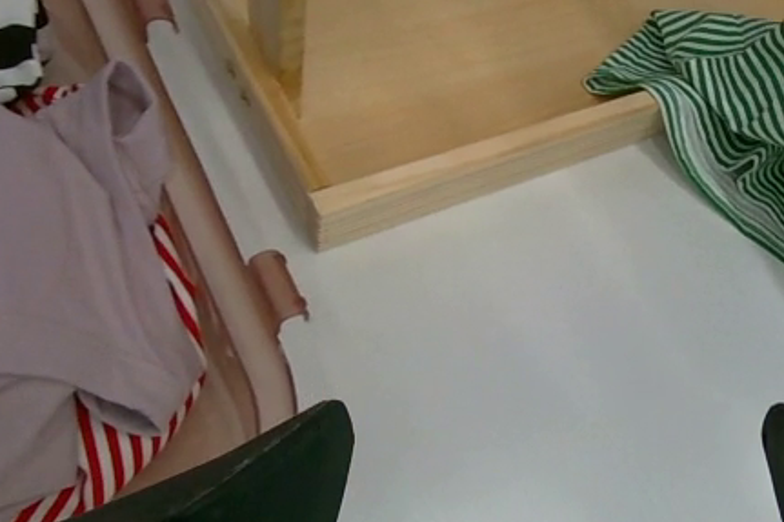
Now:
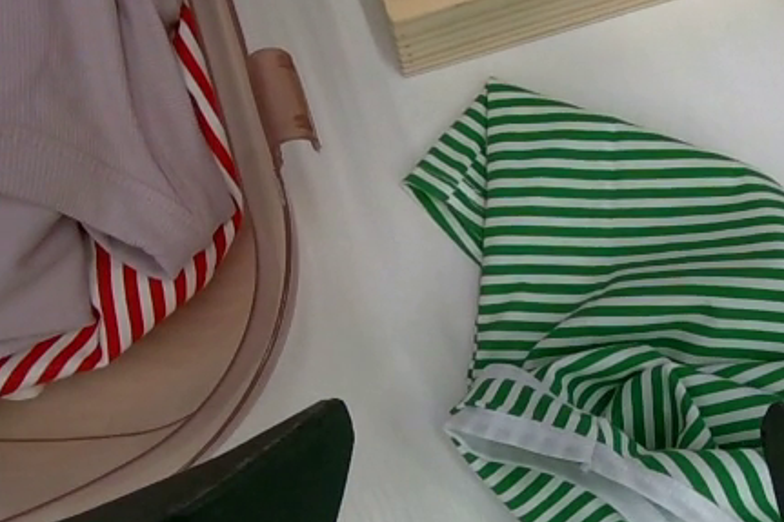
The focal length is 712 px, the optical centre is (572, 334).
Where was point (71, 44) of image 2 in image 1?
[82, 253]
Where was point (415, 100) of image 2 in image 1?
[327, 270]
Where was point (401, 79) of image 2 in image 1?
[314, 254]
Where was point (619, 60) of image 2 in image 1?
[483, 231]
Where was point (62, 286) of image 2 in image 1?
[60, 451]
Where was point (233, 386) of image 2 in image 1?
hidden
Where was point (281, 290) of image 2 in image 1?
hidden
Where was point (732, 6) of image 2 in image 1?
[559, 187]
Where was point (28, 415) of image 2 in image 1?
out of view
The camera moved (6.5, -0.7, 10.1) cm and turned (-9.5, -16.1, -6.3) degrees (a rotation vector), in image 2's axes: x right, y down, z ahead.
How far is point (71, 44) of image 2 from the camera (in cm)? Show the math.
Same point in image 1: (82, 253)
Lens distortion: small
Corrected for the turn = (82, 253) rotated by (9.5, 16.1, 6.3) degrees = (339, 110)
Shift in x = 339 - 71 = 268 px
Pixels from centre = 339 - 572 = -233 px
Depth = (focal length * move right - pixels from centre * move ahead) / shift = (712 * 6.5 - (-233) * 10.1) / 268 = (4628 - (-2353.3)) / 268 = 6981.3 / 268 = 26.0 cm
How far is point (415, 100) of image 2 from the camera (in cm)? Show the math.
Same point in image 1: (327, 270)
Lens distortion: small
Corrected for the turn = (327, 270) rotated by (9.5, 16.1, 6.3) degrees = (547, 139)
Shift in x = 547 - 415 = 132 px
Pixels from centre = 547 - 572 = -25 px
Depth = (focal length * move right - pixels from centre * move ahead) / shift = (712 * 6.5 - (-25) * 10.1) / 132 = (4628 - (-252.5)) / 132 = 4880.5 / 132 = 37.0 cm
